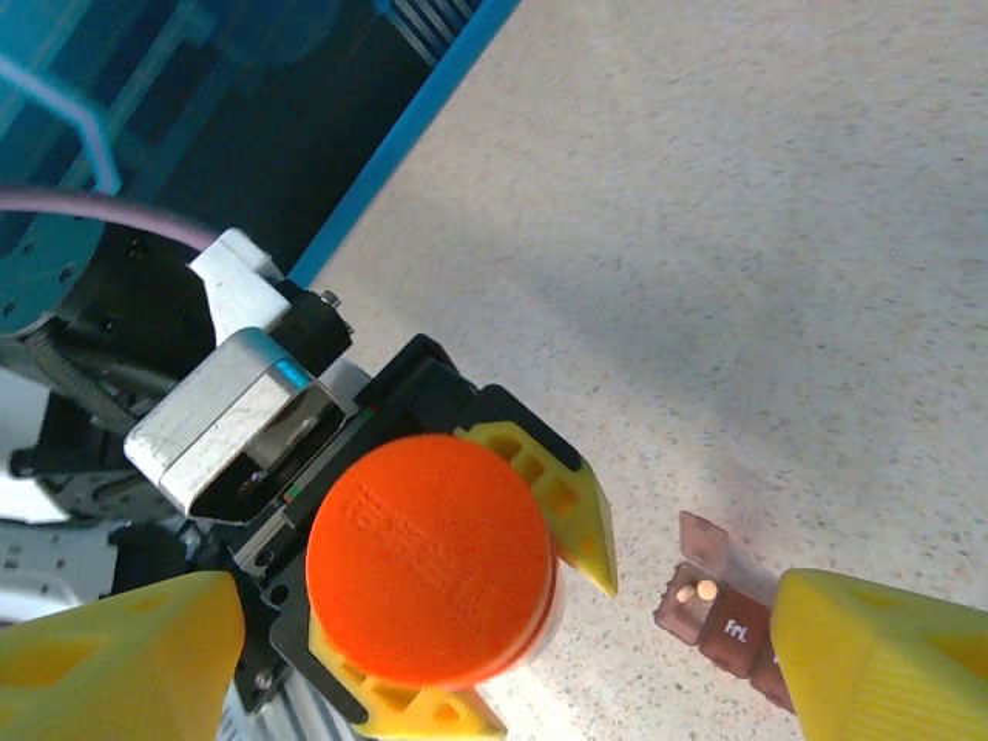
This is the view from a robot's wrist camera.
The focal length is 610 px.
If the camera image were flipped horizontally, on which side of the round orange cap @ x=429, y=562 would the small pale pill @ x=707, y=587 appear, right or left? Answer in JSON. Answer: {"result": "left"}
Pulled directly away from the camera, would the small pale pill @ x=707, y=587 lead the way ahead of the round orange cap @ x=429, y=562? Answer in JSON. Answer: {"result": "yes"}
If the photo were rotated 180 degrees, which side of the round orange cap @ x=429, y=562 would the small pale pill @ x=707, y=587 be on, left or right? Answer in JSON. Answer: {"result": "left"}
